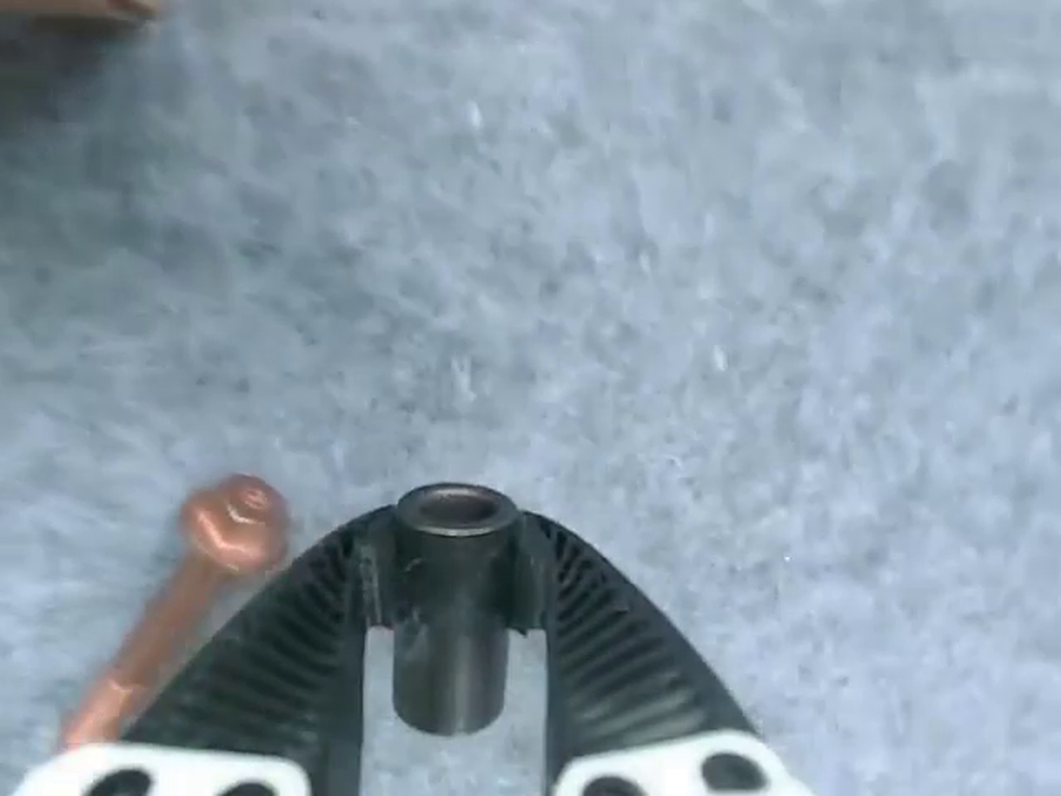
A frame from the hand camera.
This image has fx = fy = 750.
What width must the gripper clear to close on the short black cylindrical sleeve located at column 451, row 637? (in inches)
Looks like 0.7 inches.
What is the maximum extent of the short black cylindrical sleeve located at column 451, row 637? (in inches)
My estimate is 1.6 inches.
